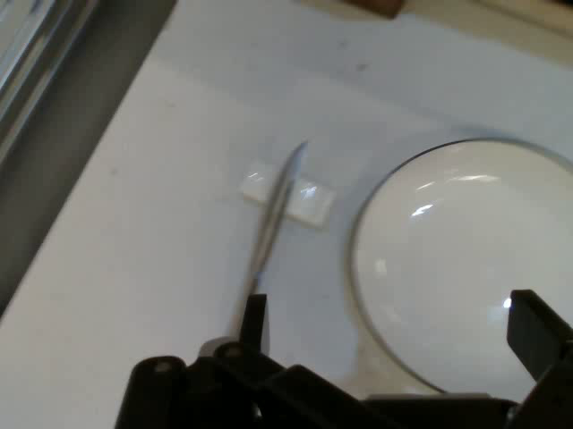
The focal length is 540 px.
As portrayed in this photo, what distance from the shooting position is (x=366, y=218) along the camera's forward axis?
41.7 cm

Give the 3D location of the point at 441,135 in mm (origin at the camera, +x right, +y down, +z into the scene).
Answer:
(123, -63, 432)

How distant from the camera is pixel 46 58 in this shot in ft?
1.732

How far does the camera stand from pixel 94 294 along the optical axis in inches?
17.51

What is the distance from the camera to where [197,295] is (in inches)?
16.96

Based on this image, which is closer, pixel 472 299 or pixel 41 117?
pixel 472 299

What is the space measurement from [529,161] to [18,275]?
1.595ft

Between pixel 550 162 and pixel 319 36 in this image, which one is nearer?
pixel 550 162

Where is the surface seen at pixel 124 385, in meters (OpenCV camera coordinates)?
(-0.125, 0.133, 0.422)

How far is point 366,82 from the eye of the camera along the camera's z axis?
45.4 cm

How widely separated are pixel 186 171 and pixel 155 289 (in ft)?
0.335

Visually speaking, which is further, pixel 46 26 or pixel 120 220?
pixel 46 26

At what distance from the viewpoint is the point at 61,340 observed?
0.439 m

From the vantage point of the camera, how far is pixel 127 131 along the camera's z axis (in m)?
0.480

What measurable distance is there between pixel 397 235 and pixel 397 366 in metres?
0.097

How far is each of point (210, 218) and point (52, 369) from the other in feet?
0.567

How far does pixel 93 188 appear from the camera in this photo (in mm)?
471
